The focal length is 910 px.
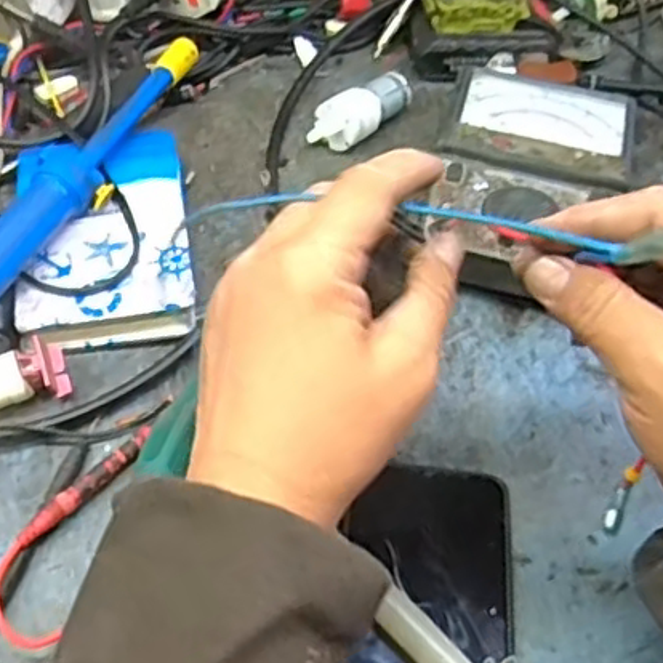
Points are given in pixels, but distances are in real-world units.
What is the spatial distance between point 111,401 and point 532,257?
9.16 inches

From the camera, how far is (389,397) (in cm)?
31.3

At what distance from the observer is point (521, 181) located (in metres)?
0.548

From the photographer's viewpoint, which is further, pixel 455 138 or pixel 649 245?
pixel 455 138

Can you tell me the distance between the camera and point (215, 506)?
29.2cm

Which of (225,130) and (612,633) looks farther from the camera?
(225,130)

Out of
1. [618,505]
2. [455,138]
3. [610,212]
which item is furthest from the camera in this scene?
[455,138]

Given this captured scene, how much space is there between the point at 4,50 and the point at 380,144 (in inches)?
10.81

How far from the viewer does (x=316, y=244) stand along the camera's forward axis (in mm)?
308

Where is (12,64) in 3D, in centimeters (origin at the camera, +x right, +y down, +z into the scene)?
(-21.8, -18.2, 59.7)

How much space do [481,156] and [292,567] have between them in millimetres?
337

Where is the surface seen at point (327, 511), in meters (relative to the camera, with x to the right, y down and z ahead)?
(-0.002, 0.060, 0.309)

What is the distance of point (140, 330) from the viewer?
1.650 ft

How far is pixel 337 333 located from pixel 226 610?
9.4cm

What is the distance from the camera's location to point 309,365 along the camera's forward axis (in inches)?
11.95

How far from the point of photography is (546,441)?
483 mm

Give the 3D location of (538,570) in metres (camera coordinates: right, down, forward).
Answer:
(0.097, 0.112, 0.440)

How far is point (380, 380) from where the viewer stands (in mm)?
312

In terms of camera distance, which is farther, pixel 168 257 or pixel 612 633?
pixel 168 257

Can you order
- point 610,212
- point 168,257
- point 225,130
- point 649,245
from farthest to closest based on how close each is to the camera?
point 225,130 > point 168,257 > point 610,212 > point 649,245

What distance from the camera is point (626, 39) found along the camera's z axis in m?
0.708

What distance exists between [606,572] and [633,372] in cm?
15.2

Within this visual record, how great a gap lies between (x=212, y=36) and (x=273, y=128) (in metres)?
0.097
